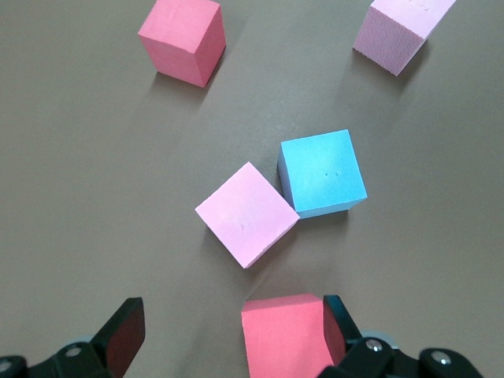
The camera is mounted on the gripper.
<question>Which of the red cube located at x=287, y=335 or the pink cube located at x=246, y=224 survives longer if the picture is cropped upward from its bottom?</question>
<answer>the pink cube</answer>
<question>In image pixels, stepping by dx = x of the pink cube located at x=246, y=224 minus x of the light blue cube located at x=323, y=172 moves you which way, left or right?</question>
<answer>left</answer>
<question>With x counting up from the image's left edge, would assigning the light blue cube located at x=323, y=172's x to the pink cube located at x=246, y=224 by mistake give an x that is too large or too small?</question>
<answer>too large</answer>
